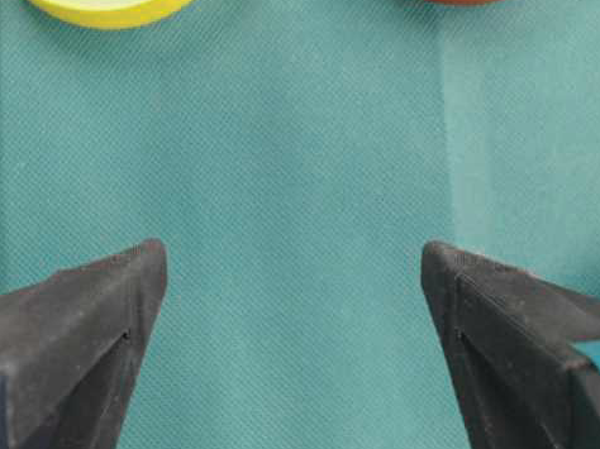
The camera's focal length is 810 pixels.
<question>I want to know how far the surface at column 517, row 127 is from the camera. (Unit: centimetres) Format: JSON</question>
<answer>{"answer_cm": 23.4}</answer>
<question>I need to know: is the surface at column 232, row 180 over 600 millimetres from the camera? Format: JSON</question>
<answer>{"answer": false}</answer>
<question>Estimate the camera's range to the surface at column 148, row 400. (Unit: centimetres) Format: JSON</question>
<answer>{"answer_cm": 22.5}</answer>
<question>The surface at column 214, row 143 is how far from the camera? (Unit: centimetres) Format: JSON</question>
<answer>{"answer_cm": 23.0}</answer>
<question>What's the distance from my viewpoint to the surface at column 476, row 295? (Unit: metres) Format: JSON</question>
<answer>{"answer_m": 0.134}</answer>
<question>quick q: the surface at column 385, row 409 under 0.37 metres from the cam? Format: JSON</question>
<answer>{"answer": true}</answer>
